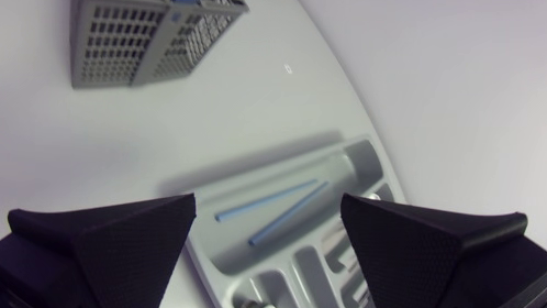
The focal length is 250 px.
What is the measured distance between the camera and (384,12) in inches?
20.71

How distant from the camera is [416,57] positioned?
0.513 metres

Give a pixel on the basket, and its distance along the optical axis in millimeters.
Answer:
(137, 6), 135 millimeters

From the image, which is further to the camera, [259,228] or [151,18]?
[259,228]

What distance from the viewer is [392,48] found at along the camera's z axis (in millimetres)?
546

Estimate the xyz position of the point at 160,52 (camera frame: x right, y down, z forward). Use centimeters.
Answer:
(-10.1, -9.0, 19.5)

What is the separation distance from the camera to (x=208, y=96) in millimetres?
292

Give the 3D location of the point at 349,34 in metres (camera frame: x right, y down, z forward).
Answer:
(0.211, -0.323, 0.605)

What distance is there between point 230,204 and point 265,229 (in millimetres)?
51

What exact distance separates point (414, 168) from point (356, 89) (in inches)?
10.56

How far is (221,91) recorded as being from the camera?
0.309 meters

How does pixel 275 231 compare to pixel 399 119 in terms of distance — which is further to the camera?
pixel 399 119

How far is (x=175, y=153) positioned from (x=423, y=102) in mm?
573

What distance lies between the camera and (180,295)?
184 mm

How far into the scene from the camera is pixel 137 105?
224 mm

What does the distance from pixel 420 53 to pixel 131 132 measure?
0.622 m

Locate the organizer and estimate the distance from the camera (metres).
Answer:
[369, 160], 0.426 metres

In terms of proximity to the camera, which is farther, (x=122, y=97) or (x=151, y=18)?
(x=122, y=97)

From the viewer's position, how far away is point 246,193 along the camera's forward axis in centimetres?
27.0
